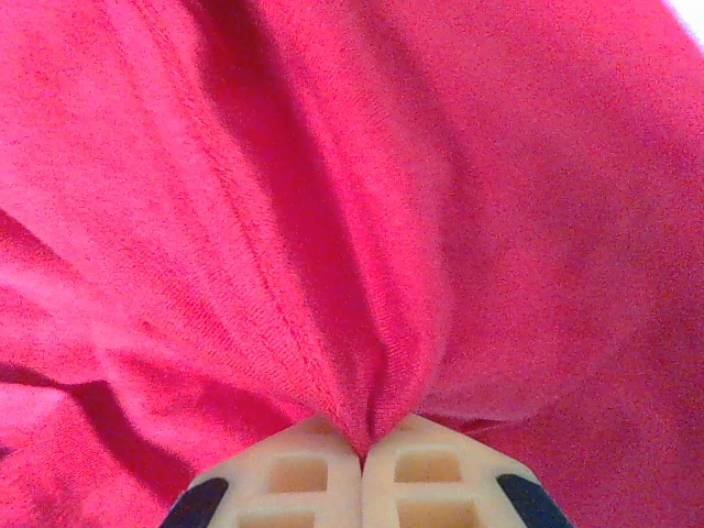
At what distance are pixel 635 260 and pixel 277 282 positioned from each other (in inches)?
3.89

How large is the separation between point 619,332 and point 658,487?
0.044 metres

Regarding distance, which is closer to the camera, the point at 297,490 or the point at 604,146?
the point at 297,490

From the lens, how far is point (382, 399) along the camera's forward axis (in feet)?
0.265

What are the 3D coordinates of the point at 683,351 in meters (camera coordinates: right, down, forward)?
(0.092, 0.025, 0.119)

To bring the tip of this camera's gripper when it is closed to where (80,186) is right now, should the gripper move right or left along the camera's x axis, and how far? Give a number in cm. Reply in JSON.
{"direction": "left", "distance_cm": 5.9}

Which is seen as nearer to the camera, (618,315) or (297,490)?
(297,490)

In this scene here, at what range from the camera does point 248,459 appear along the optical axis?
0.069 metres

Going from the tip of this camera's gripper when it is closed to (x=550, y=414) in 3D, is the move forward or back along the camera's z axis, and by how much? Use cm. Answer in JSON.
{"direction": "forward", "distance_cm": 2.6}

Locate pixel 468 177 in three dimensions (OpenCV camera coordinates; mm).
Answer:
(28, -22, 107)

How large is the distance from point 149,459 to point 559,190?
13.1cm

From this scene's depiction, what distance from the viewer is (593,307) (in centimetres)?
11.7

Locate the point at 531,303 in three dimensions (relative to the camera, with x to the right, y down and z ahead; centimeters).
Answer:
(4.7, 1.0, 11.4)

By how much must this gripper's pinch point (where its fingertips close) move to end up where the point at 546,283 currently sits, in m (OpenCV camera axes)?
(0.050, -0.030, 0.021)

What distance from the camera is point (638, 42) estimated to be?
108 millimetres

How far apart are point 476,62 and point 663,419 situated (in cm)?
11.0

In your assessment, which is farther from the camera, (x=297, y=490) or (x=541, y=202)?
(x=541, y=202)

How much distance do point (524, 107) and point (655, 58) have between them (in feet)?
0.118

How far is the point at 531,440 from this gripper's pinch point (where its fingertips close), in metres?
0.056

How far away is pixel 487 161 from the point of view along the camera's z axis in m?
0.109

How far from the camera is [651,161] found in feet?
0.369

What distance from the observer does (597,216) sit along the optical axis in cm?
11.4

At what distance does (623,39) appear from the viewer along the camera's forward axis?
0.353 feet

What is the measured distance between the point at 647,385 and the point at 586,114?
77 millimetres

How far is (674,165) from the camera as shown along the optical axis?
0.368ft
